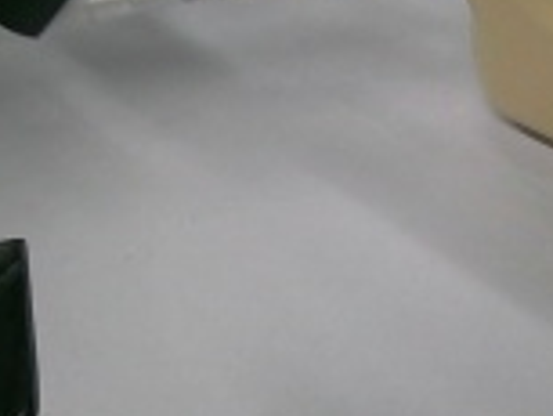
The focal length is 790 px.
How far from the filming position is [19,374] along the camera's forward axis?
8.2cm

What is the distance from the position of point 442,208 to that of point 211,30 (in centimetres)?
13.5

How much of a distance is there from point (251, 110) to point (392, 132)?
52 mm

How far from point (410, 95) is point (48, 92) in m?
0.147

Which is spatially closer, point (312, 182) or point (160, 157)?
point (312, 182)

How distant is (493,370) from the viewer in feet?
0.566

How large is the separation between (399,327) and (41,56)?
0.212 metres

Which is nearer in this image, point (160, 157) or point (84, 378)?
point (84, 378)

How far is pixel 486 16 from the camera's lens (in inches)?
7.58

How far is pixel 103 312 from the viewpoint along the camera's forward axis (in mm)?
224

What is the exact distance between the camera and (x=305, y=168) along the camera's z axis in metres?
0.236

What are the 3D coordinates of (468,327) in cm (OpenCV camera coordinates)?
(4.5, 2.8, 18.2)

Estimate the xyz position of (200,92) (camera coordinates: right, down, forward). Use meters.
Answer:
(-0.026, -0.041, 0.279)

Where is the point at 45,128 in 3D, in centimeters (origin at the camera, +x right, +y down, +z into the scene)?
(-8.5, -2.9, 29.5)

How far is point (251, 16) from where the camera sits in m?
0.300

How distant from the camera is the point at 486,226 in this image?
199 mm

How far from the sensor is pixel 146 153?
26.5 centimetres

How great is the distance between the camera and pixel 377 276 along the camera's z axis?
20.0 centimetres

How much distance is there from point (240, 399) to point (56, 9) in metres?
0.128

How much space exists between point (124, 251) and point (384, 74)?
0.324 ft
